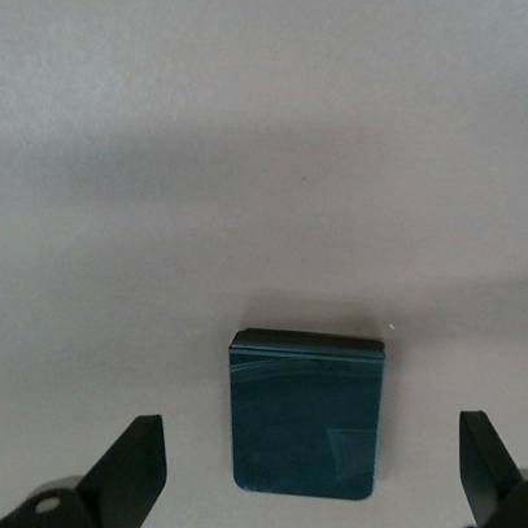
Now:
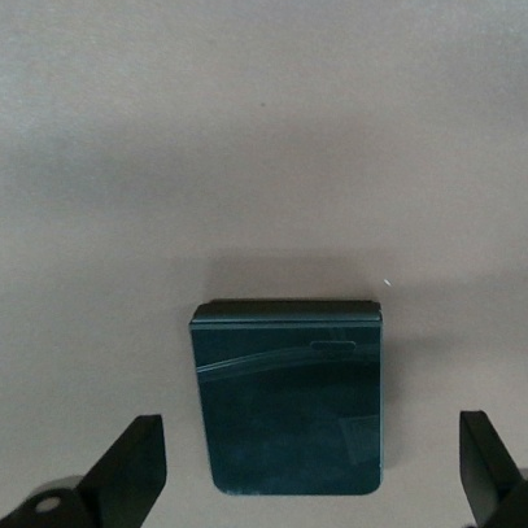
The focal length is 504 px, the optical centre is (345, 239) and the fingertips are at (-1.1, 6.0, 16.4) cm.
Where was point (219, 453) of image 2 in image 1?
[241, 454]
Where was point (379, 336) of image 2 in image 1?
[382, 369]
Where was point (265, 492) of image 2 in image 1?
[276, 490]
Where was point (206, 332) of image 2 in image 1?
[242, 356]
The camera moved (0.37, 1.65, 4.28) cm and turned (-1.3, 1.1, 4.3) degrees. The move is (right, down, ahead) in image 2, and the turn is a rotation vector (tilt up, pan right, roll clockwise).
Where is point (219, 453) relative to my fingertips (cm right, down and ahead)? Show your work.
In image 1: (241, 454)
Lens distortion: small
Corrected for the turn = (241, 454) rotated by (1.3, -1.1, -4.3) degrees = (248, 449)
Parallax in x = 248 − 219 = 29 px
Pixels from centre = 248 − 345 = -97 px
Depth = (focal length × move right − pixels from centre × move ahead) / parallax = (504 × 0.37 − (-97) × 4.28) / 29 = (186.48 − (-415.16)) / 29 = 601.64 / 29 = 20.7 cm
Right of the camera = (x − centre x) × depth / focal length = (219 − 345) × 20.7 / 504 = -5.2 cm
Down from the camera = (y − centre y) × depth / focal length = (453 − 239) × 20.7 / 504 = 8.8 cm
Offset = (right, down, depth) − fingertips = (-5.2, 8.8, 20.7) − (-1.1, 6.0, 16.4) = (-4.1, 2.8, 4.3) cm
Would the fingertips close on that exact spot? no
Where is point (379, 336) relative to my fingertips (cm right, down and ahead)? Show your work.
In image 1: (382, 369)
Lens distortion: small
Corrected for the turn = (382, 369) rotated by (1.3, -1.1, -4.3) degrees = (381, 354)
Parallax in y = 354 − 336 = 18 px
Pixels from centre = 354 − 239 = 115 px
Depth = (focal length × move down − pixels from centre × move ahead) / parallax = (504 × 1.65 − 115 × 4.28) / 18 = (831.6 − 492.2) / 18 = 339.4 / 18 = 18.9 cm
Right of the camera = (x − centre x) × depth / focal length = (379 − 345) × 18.9 / 504 = 1.3 cm
Down from the camera = (y − centre y) × depth / focal length = (336 − 239) × 18.9 / 504 = 3.6 cm
Offset = (right, down, depth) − fingertips = (1.3, 3.6, 18.9) − (-1.1, 6.0, 16.4) = (2.4, -2.4, 2.5) cm
Would the fingertips close on that exact spot? no
